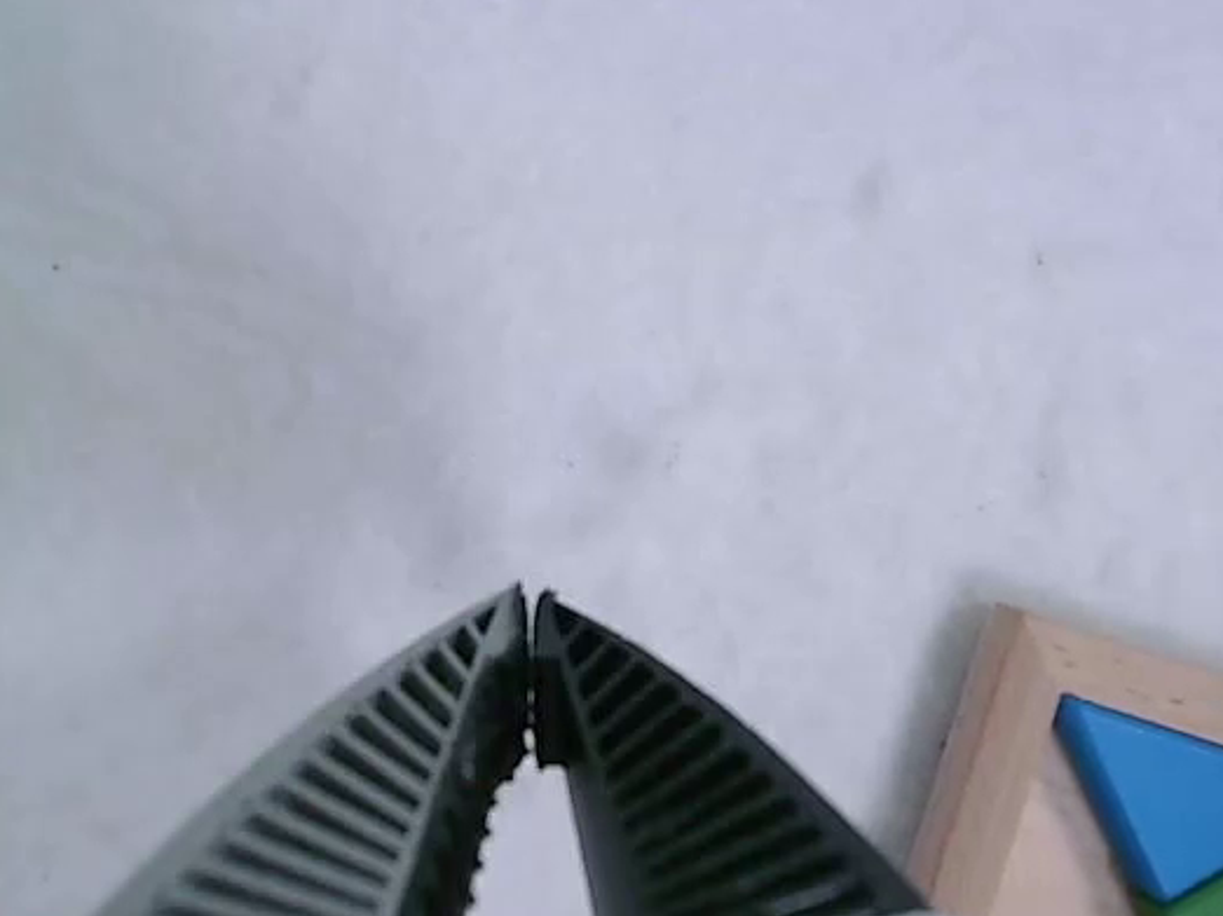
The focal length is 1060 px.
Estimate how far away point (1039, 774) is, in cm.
15.6
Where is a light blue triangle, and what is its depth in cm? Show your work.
Position in the image: (1189, 807)
Endpoints: (1152, 896), (1203, 740)
Size in the image = sqrt((1203 - 1152)**2 + (896 - 740)**2) = 164 px
Real size ~ 2.4 cm
Depth = focal length * real size / size in the image = 1060 * 2.4 / 164 = 15.5 cm
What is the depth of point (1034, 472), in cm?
16.0
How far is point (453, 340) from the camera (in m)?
0.152
